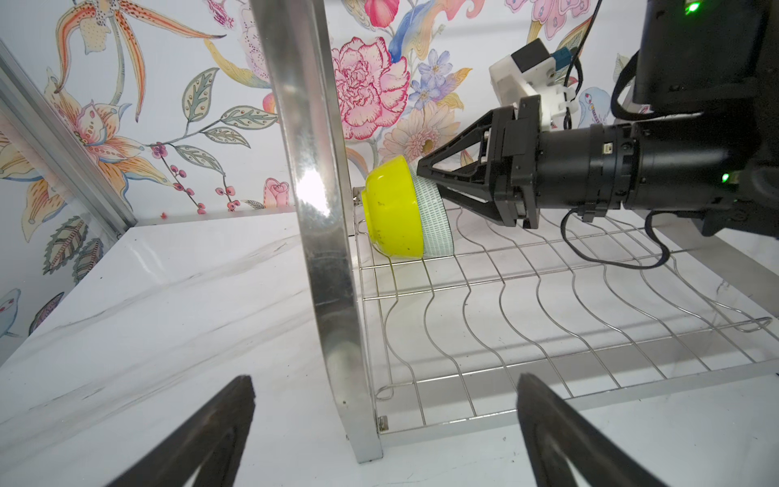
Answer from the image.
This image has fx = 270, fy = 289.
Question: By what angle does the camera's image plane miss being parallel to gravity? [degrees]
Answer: 42°.

